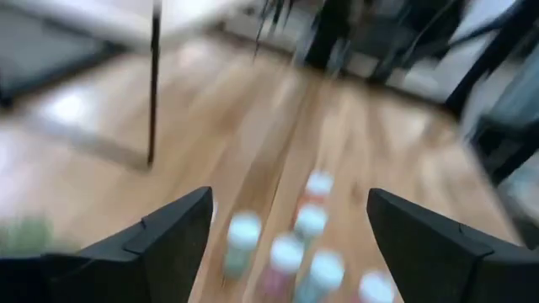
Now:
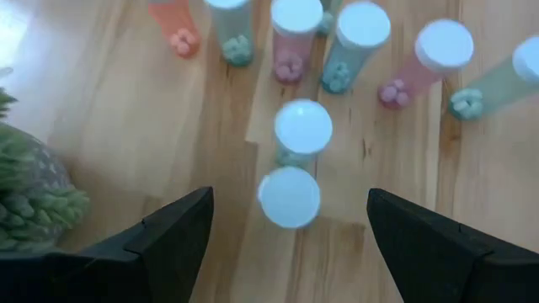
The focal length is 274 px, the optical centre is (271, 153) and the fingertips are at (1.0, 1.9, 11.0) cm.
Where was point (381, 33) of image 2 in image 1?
[337, 280]
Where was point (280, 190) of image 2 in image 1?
out of view
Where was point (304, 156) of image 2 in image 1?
out of view
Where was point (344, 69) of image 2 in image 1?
[308, 297]
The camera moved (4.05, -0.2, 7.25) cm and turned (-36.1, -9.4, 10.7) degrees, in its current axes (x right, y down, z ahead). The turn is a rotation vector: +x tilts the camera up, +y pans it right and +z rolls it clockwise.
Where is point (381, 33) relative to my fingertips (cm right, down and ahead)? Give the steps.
Match in image 1: (337, 280)
Lens distortion: too large to triangulate
Depth ≈ 13.5 cm
Right of the camera = (x − centre x) × depth / focal length = (381 − 271) × 13.5 / 274 = 5.4 cm
Down from the camera = (y − centre y) × depth / focal length = (33 − 153) × 13.5 / 274 = -5.9 cm
Offset = (right, down, depth) − fingertips = (5.4, -5.9, 13.5) − (1.0, 1.9, 11.0) = (4.4, -7.8, 2.5) cm
Would closing now pinch that exact spot? no
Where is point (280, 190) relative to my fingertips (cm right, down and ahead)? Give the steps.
Match in image 1: out of view, so can't triangulate
Depth ≈ 11.5 cm
Right of the camera = (x − centre x) × depth / focal length = (280 − 271) × 11.5 / 274 = 0.4 cm
Down from the camera = (y − centre y) × depth / focal length = (190 − 153) × 11.5 / 274 = 1.6 cm
Offset = (right, down, depth) − fingertips = (0.4, 1.6, 11.5) − (1.0, 1.9, 11.0) = (-0.6, -0.3, 0.5) cm
Would closing now pinch that exact spot? maybe
